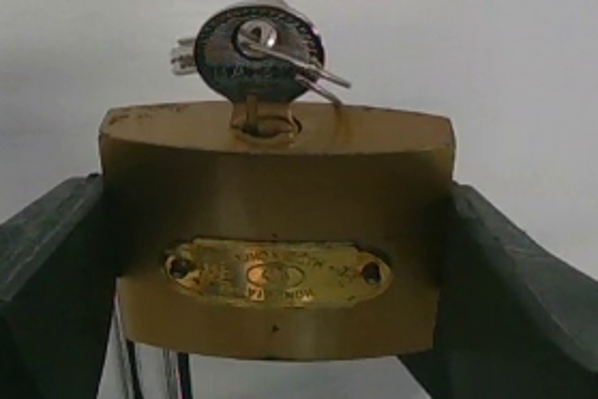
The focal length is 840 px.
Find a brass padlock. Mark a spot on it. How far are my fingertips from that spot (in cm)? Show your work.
Where the fingertips would meet: pixel (279, 194), depth ≈ 15.0 cm
Brass padlock: pixel (283, 224), depth ≈ 13.3 cm
Ahead = object depth − fingertip depth = 13.3 − 15.0 = -1.7 cm
Right of the fingertips ≈ 0.1 cm
Down from the fingertips ≈ 0.3 cm
Straight-line distance = √(ahead² + right² + down²) = √((-1.7)² + 0.1² + 0.3²) = 1.7 cm
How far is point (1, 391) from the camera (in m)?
0.089
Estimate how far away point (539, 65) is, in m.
0.392
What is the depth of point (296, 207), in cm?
13.2
